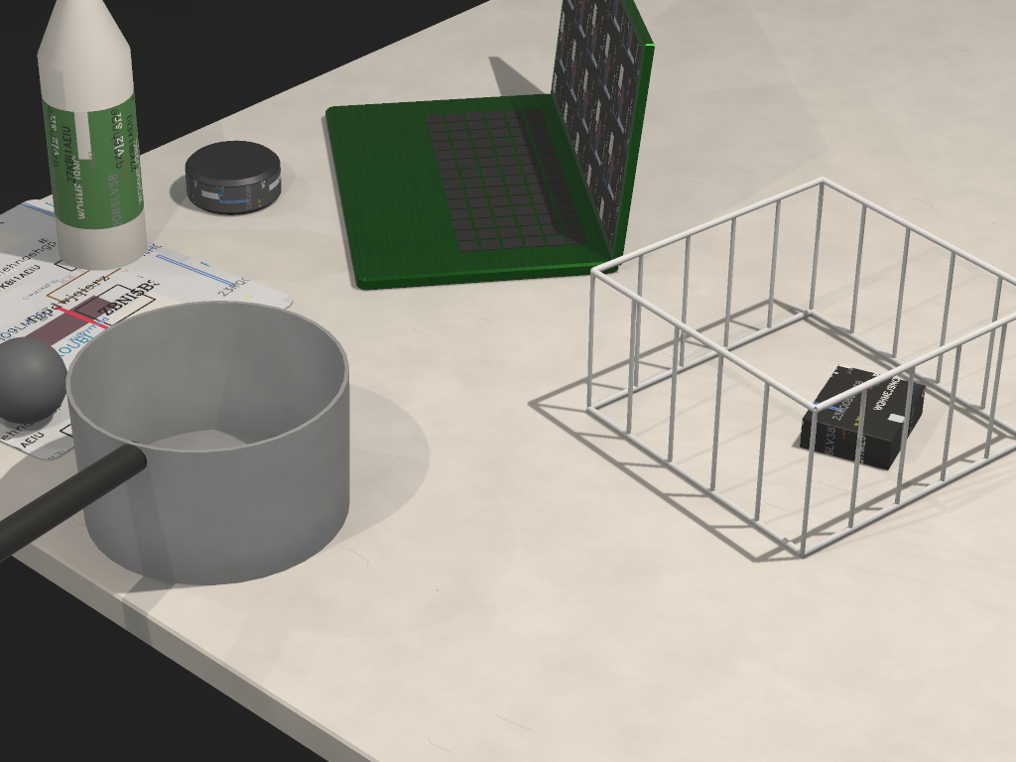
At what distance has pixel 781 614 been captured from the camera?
5.422 ft

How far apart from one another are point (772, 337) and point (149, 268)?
53.4cm

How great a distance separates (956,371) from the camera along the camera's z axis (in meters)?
1.726

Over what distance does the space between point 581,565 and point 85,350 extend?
1.275 feet

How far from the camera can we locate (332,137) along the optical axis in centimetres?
223.1

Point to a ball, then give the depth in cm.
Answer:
(30, 380), 180.1 cm

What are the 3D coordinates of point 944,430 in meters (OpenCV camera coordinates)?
(0.337, 0.038, 1.846)

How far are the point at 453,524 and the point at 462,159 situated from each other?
55.1 centimetres

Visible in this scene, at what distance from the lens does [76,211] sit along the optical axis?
201.2cm

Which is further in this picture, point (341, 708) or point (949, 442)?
point (949, 442)

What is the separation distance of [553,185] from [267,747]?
2.510 feet

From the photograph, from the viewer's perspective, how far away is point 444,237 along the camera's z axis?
207.2 centimetres

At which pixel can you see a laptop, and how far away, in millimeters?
[501,167], 2181 millimeters

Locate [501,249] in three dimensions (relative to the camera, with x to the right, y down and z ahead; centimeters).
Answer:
(-0.6, -11.3, 205.5)

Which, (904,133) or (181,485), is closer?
(181,485)

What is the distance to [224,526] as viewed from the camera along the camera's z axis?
164.9 centimetres

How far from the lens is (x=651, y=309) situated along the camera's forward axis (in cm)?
174.8

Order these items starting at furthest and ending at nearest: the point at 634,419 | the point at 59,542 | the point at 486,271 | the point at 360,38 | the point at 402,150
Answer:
the point at 360,38 → the point at 402,150 → the point at 486,271 → the point at 634,419 → the point at 59,542

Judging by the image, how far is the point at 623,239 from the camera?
202.7cm
